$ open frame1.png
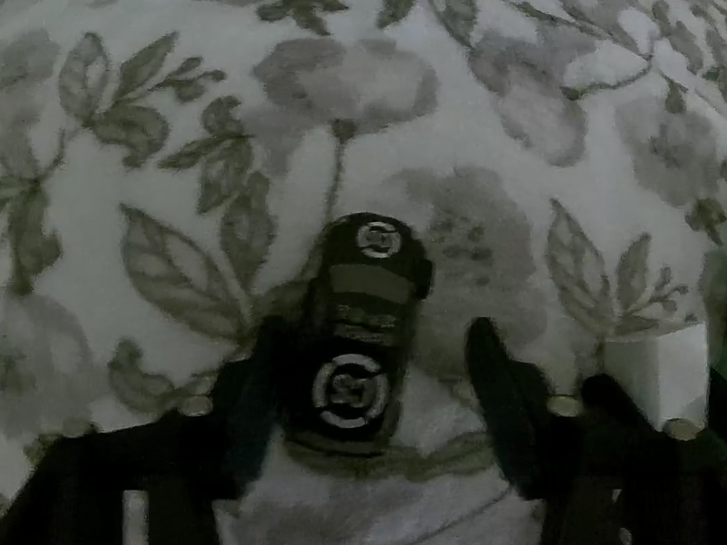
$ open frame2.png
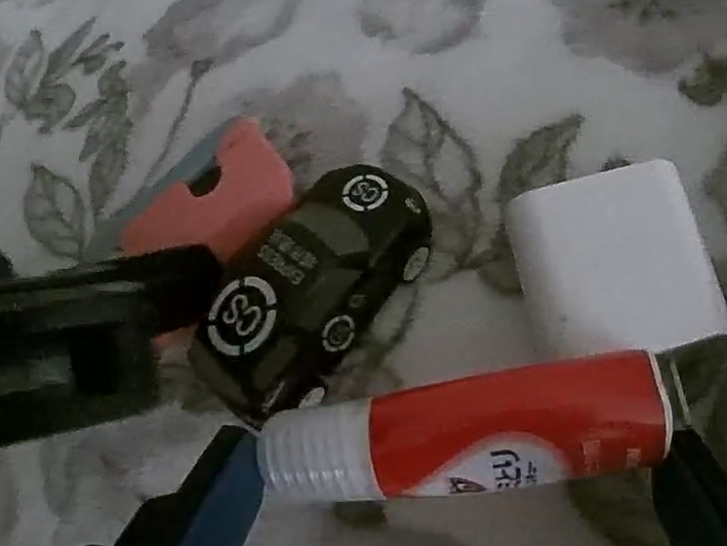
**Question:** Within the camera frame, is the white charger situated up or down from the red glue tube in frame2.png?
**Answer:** up

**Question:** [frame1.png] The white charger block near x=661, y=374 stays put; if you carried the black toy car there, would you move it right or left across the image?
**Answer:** right

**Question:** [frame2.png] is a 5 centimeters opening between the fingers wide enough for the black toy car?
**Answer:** yes

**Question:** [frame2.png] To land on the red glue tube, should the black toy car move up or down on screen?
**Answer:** down

